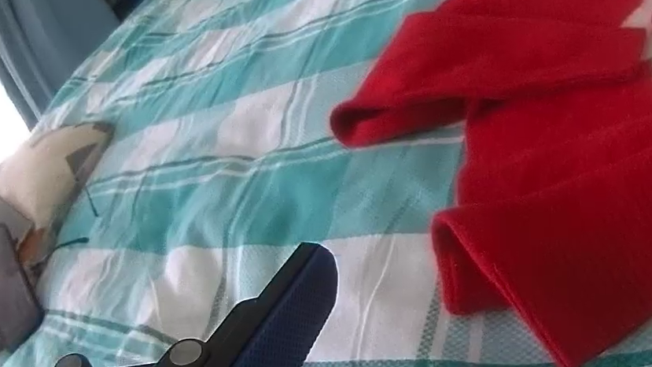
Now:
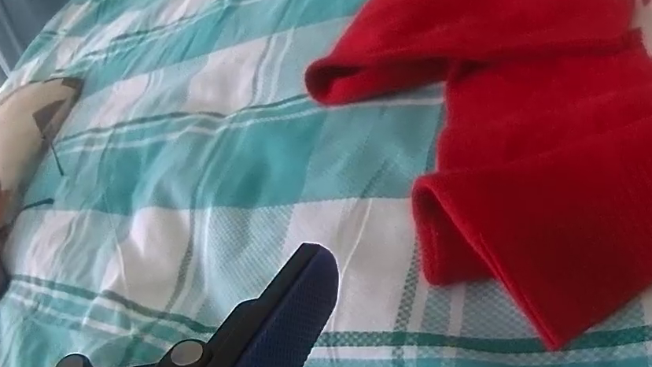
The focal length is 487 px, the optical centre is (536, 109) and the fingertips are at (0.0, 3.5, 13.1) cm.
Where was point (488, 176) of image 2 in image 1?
[501, 208]
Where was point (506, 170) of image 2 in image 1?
[519, 203]
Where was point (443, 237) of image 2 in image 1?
[461, 269]
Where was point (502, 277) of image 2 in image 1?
[516, 305]
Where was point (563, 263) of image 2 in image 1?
[575, 290]
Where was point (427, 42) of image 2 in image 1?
[445, 82]
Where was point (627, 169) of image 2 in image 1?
[636, 197]
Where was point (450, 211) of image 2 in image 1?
[465, 243]
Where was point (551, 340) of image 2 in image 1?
[565, 364]
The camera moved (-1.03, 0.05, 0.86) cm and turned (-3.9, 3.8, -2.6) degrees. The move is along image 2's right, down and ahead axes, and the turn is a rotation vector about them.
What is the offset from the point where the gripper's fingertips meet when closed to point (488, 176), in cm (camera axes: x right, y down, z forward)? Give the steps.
Match in image 1: (501, 208)
Lens distortion: small
Corrected for the turn = (501, 208) rotated by (3.9, -3.8, 2.6) degrees = (465, 172)
Disparity in x = 465 − 488 = -23 px
Pixels from centre = 465 − 536 = -71 px
Depth = (focal length × move right − pixels from centre × move ahead) ÷ disparity = (487 × (-1.03) − (-71) × 0.86) ÷ (-23) = (-501.61 − (-61.06)) ÷ (-23) = -440.55 ÷ (-23) = 19.2 cm
Right of the camera = (x − centre x) × depth ÷ focal length = (488 − 536) × 19.2 ÷ 487 = -1.9 cm
Down from the camera = (y − centre y) × depth ÷ focal length = (176 − 109) × 19.2 ÷ 487 = 2.6 cm
From the fingertips = (right, down, depth) − fingertips = (-1.9, 2.6, 19.2) − (0.0, 3.5, 13.1) = (-1.9, -0.9, 6.1) cm
Between the fingers? no
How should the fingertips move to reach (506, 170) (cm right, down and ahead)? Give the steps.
Match in image 1: (519, 203)
Lens distortion: small
Corrected for the turn = (519, 203) rotated by (3.9, -3.8, 2.6) degrees = (483, 168)
Disparity in x = 483 − 506 = -23 px
Pixels from centre = 483 − 536 = -53 px
Depth = (focal length × move right − pixels from centre × move ahead) ÷ disparity = (487 × (-1.03) − (-53) × 0.86) ÷ (-23) = (-501.61 − (-45.58)) ÷ (-23) = -456.03 ÷ (-23) = 19.8 cm
Right of the camera = (x − centre x) × depth ÷ focal length = (506 − 536) × 19.8 ÷ 487 = -1.2 cm
Down from the camera = (y − centre y) × depth ÷ focal length = (170 − 109) × 19.8 ÷ 487 = 2.5 cm
From the fingertips = (right, down, depth) − fingertips = (-1.2, 2.5, 19.8) − (0.0, 3.5, 13.1) = (-1.2, -1.0, 6.7) cm
Between the fingers? no
